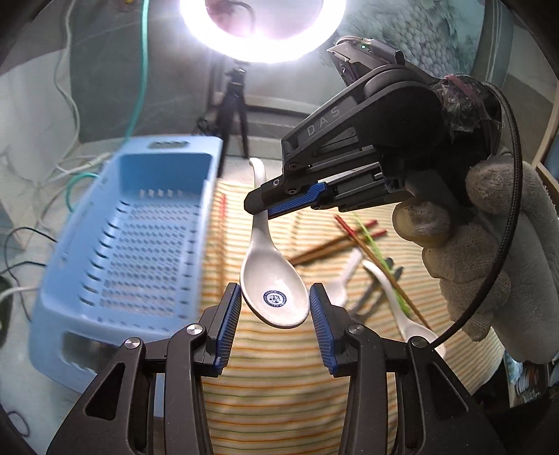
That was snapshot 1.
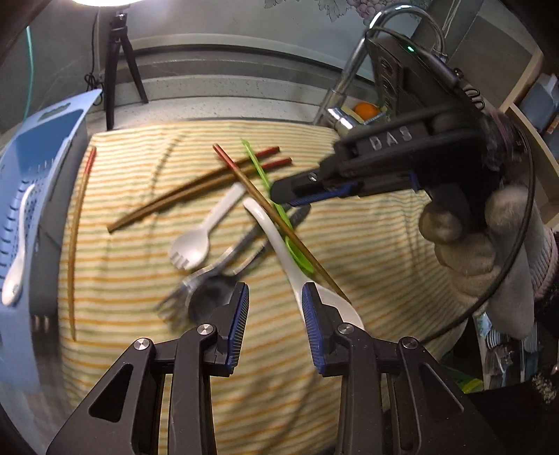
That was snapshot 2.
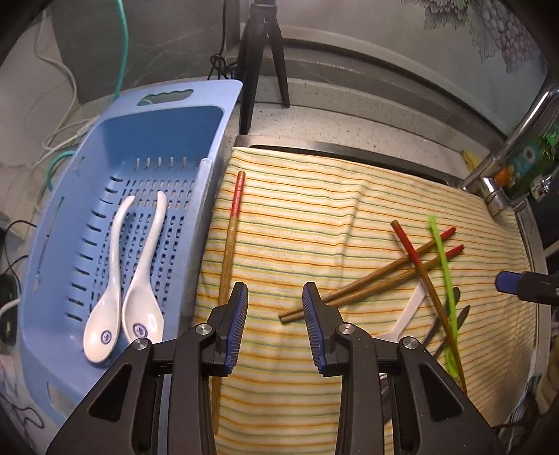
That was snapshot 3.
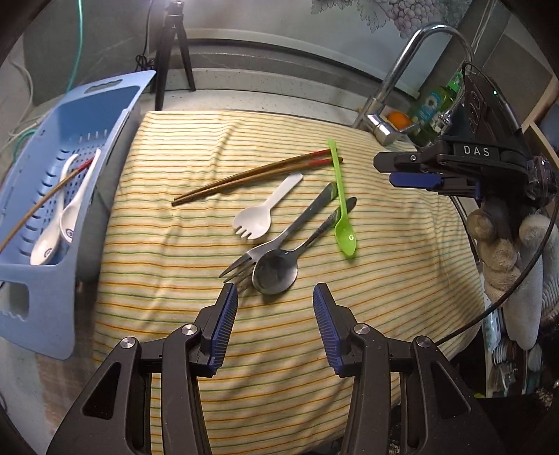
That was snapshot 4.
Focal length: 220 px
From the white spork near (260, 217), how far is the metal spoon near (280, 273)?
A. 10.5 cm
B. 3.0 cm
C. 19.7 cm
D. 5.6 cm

D.

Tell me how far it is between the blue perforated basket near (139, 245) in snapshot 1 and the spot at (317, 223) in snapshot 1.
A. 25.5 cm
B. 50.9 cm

A.

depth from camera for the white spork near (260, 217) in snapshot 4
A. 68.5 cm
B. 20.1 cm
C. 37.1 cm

B.

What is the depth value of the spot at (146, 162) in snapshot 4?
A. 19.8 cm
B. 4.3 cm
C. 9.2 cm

A.

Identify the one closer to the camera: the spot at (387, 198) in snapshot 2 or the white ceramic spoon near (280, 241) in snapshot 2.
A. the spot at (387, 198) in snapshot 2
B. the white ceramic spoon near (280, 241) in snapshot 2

B.

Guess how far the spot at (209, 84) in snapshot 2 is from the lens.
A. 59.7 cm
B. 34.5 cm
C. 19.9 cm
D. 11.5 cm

B.

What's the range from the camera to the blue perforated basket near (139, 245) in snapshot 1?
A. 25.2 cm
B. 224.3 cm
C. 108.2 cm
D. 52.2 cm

A.

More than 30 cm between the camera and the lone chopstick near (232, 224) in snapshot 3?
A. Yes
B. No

B.

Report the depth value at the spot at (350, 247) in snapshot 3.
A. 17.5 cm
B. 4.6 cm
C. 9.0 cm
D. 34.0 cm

A.

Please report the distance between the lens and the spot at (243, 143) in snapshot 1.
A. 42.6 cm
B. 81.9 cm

A.

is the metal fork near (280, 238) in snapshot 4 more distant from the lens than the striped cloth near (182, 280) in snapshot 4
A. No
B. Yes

B.

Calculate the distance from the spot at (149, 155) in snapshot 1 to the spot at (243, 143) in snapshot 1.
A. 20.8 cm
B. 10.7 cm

A.

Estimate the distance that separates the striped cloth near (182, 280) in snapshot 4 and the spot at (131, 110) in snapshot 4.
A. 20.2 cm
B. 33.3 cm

A.

